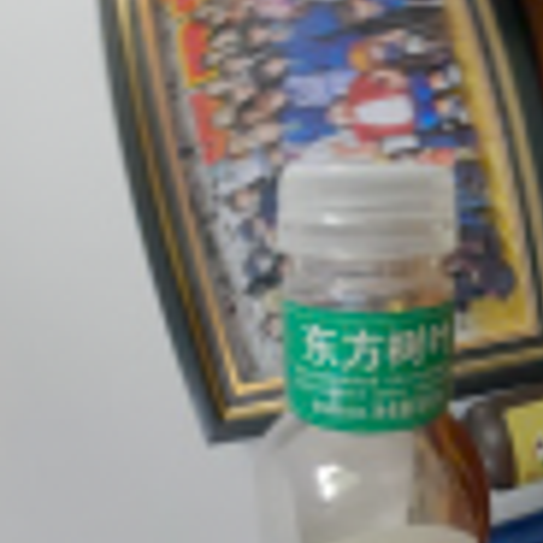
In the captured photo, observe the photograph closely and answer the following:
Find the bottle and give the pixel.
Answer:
[368, 510]

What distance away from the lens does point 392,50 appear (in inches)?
14.79

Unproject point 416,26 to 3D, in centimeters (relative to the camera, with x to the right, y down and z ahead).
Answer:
(10.3, -20.1, 36.8)

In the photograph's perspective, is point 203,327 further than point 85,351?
No

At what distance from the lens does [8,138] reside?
515 millimetres

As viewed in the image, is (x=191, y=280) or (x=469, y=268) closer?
(x=469, y=268)

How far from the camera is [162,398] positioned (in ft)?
1.697

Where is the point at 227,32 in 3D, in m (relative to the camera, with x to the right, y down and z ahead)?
(-0.046, -0.208, 0.412)

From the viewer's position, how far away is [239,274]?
1.457 feet

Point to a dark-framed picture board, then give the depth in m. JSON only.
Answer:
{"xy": [298, 38], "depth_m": 0.395}

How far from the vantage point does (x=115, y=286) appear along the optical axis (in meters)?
0.511

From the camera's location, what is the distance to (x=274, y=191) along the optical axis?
420mm

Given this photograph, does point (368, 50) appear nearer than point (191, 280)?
Yes

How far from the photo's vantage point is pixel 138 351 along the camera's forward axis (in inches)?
20.29

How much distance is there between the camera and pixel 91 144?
1.648ft

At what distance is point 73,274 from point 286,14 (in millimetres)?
324

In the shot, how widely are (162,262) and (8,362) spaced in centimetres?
26.4

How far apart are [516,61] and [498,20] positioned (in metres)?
0.039

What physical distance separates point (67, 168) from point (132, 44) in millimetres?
152
